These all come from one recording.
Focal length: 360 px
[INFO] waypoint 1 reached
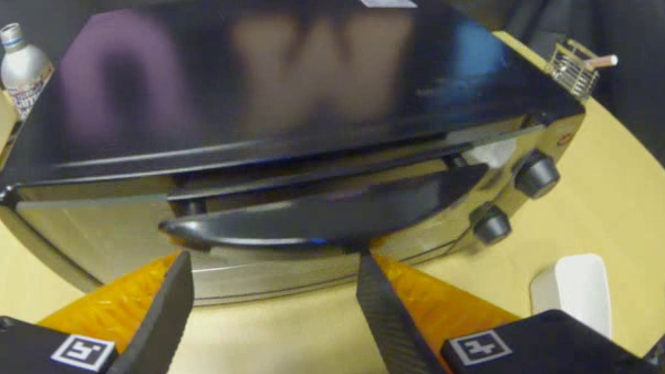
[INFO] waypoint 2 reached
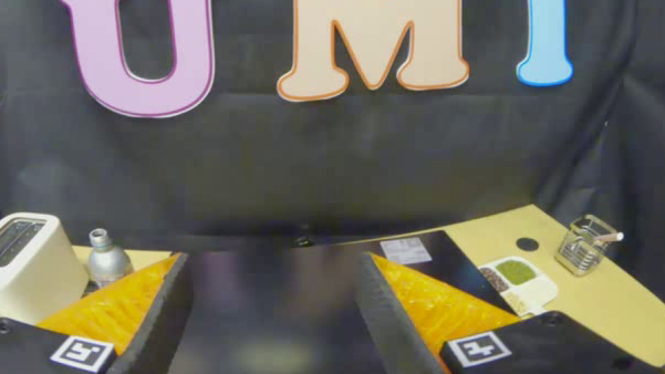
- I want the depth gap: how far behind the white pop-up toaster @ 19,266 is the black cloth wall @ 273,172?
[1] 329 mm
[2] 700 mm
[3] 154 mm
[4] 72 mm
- [1] 329 mm
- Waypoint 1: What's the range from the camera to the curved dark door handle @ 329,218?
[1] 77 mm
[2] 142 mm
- [2] 142 mm
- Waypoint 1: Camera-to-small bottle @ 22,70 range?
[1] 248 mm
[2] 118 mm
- [1] 248 mm
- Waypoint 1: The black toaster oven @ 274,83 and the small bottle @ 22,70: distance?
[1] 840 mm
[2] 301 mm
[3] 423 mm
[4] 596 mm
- [2] 301 mm
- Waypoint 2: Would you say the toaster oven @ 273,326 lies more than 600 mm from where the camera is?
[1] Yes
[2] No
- [2] No
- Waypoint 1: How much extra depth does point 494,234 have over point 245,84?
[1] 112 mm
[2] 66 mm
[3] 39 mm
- [1] 112 mm
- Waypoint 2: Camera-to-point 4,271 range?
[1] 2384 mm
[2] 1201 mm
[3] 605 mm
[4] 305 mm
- [4] 305 mm
